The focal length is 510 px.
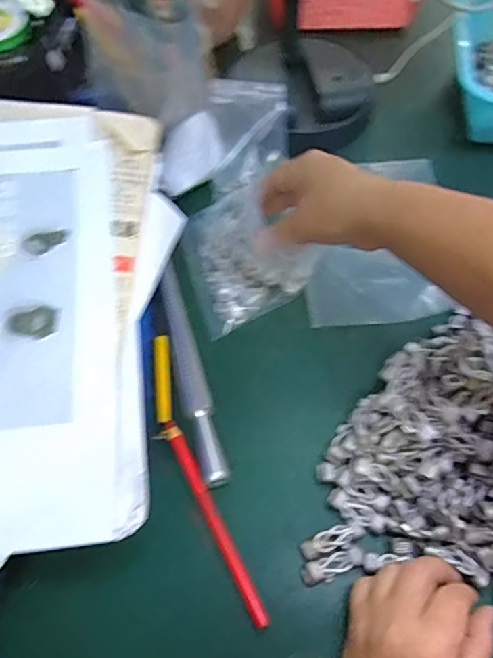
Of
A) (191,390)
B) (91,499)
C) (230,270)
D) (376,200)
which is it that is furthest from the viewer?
(230,270)

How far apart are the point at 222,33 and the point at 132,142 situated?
32.0 cm

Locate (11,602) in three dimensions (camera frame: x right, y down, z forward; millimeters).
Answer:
(-169, 197, 351)

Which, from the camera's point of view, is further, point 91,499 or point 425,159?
point 425,159

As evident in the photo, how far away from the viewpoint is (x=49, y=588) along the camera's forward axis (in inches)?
14.04

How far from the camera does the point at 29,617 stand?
0.348 m

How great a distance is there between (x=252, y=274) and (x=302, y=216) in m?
0.106

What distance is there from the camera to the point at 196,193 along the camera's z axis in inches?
21.44

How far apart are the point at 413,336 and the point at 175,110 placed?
29.7 cm

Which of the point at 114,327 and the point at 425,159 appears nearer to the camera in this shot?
the point at 114,327

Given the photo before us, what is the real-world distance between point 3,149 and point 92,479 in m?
0.268

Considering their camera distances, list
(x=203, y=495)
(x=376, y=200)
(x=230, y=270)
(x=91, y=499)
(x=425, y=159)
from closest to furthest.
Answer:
(x=91, y=499) < (x=376, y=200) < (x=203, y=495) < (x=230, y=270) < (x=425, y=159)

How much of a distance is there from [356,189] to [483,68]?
357 millimetres

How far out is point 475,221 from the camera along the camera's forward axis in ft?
0.986

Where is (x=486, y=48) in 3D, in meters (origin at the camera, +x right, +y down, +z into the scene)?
(0.272, -0.313, 0.615)

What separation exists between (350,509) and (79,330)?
23.7cm

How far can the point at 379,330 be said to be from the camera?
46.3cm

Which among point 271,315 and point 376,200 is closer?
point 376,200

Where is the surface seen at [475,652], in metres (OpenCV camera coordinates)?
(0.145, 0.204, 0.296)

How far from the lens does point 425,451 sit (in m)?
0.369

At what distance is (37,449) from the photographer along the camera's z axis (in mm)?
313

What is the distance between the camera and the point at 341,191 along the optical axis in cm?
35.9

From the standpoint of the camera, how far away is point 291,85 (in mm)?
597
